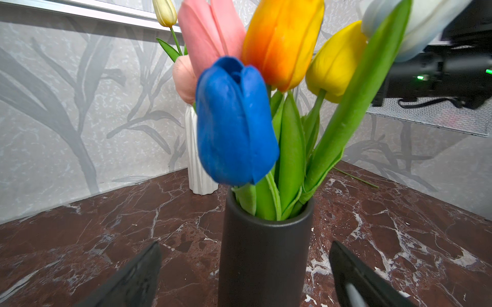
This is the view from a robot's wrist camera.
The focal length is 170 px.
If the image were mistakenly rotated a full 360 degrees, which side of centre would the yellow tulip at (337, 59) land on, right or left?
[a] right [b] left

[a]

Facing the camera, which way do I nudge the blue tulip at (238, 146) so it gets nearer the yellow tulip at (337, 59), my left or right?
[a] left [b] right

[a]

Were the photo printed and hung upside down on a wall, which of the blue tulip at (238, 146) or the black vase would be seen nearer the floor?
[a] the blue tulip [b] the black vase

[a]

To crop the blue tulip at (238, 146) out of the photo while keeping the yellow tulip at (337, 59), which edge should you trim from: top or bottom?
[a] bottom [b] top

[a]

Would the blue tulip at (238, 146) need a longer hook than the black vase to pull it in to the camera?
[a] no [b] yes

[a]

